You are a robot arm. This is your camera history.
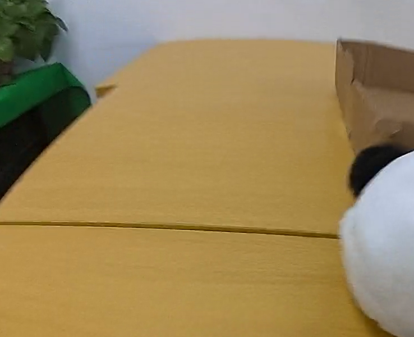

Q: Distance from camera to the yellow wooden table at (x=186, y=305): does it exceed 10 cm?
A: yes
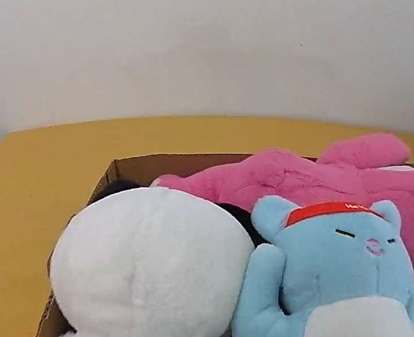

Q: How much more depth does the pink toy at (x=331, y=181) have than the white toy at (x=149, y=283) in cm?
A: Roughly 13.9 cm.
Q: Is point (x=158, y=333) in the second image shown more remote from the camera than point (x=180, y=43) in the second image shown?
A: no
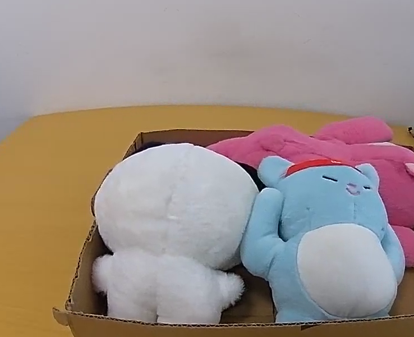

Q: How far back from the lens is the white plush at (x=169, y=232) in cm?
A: 27.4 cm.
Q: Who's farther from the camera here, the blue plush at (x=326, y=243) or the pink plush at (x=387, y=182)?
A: The pink plush sits farther back.
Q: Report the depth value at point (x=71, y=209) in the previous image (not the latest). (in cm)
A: Looks like 49.7 cm.
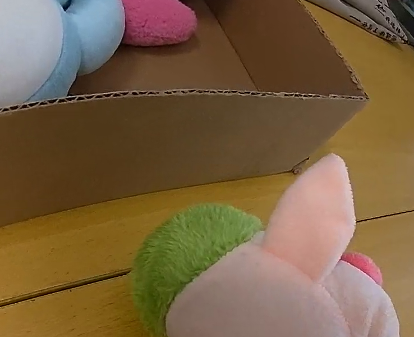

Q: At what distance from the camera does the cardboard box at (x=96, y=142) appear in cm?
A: Estimated at 13.1 cm.
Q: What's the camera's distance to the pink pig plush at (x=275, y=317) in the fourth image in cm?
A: Its depth is about 9.4 cm.
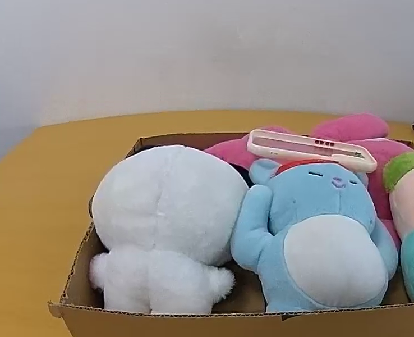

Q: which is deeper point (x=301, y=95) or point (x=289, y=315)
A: Looks like point (x=301, y=95).
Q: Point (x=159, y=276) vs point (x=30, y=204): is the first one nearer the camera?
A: yes
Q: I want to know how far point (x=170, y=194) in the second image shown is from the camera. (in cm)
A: 25.0 cm or so.
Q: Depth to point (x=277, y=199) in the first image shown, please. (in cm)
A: The camera is 30.8 cm from point (x=277, y=199) in the first image shown.
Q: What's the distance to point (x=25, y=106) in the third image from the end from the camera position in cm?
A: Approximately 93.1 cm.
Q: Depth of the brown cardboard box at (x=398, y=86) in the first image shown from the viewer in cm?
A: 46.0 cm, roughly.
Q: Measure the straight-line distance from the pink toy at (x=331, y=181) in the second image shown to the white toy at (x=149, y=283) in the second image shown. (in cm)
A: About 22.0 cm apart.
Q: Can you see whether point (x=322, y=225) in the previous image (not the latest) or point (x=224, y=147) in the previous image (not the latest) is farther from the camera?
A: Point (x=224, y=147) in the previous image (not the latest) sits farther back.
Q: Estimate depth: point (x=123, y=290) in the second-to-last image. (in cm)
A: The depth is 15.8 cm.
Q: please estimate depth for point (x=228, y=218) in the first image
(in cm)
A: Approximately 29.2 cm.
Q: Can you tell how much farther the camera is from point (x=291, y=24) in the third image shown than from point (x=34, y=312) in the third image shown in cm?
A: 49.5 cm more distance.
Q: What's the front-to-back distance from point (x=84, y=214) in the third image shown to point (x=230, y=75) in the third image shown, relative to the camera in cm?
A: Estimated 41.1 cm.
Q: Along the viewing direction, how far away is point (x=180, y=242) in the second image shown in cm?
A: About 21.5 cm.
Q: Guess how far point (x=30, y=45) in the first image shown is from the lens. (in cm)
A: Maybe 87.3 cm.
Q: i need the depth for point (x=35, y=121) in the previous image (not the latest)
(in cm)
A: Depth: 10.5 cm.
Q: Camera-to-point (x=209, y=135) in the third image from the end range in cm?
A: It's roughly 51.6 cm from the lens.
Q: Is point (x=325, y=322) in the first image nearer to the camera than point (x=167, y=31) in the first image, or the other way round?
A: Point (x=325, y=322) in the first image, it seems.
